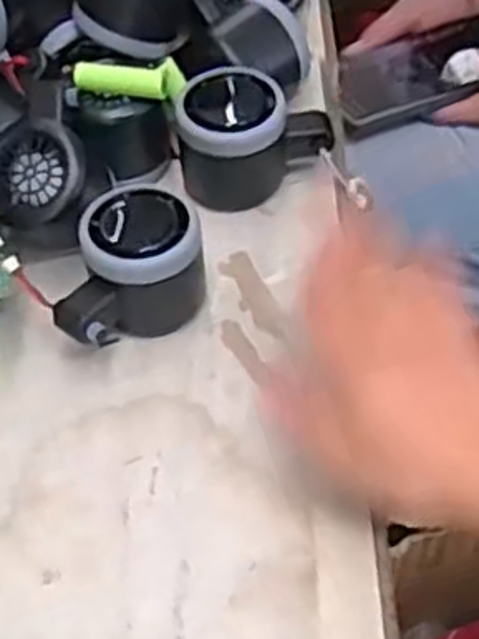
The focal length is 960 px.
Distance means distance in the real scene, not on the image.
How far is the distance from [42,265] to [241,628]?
22.4 cm

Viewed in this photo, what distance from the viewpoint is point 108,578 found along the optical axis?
1.330 feet

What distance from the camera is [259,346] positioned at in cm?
48.7

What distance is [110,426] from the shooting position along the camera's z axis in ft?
1.516

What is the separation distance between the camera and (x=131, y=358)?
0.488m

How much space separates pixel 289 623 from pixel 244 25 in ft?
1.124

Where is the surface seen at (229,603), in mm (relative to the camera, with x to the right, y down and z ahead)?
(-4, 120, 395)

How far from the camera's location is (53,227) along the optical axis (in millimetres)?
508

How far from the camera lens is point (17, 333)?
0.494 m

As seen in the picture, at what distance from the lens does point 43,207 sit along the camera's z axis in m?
0.503

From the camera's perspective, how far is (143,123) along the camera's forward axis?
553 millimetres

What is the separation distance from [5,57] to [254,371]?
8.94 inches

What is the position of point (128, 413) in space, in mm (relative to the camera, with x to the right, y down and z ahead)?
(-54, 46, 467)

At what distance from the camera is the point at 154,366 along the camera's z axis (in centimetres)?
48.4

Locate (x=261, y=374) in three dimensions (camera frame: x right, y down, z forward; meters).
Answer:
(0.011, 0.028, 0.476)
